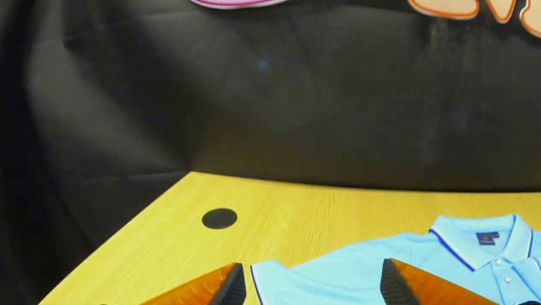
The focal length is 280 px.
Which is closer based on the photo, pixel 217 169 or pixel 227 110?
pixel 227 110

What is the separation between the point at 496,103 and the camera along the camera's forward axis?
29.2cm

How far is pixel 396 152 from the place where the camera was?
372mm

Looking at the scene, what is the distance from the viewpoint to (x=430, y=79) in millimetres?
312

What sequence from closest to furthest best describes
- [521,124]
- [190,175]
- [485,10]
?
[485,10]
[521,124]
[190,175]

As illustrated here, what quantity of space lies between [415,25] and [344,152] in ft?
0.77

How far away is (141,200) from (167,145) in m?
0.15

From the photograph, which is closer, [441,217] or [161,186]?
[441,217]

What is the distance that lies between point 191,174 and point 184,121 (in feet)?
0.38

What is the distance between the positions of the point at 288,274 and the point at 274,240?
0.07 m

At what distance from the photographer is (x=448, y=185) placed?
14.64 inches

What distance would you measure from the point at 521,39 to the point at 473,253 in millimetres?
359

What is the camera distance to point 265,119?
1.298 feet

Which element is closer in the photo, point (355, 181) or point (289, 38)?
point (289, 38)

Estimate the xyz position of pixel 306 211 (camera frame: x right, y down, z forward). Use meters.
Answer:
(0.049, 0.094, 0.369)

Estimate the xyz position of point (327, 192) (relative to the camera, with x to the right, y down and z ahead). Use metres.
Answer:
(0.088, 0.070, 0.412)

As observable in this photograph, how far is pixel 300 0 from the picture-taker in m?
0.31

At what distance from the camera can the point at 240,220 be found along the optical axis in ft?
1.18

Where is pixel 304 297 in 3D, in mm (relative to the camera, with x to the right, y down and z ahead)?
(26, 155, 221)

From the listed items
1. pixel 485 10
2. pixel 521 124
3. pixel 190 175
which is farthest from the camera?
pixel 190 175

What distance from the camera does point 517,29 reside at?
23.4 centimetres

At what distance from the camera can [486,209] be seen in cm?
31.5

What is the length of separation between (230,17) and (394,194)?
0.39 m
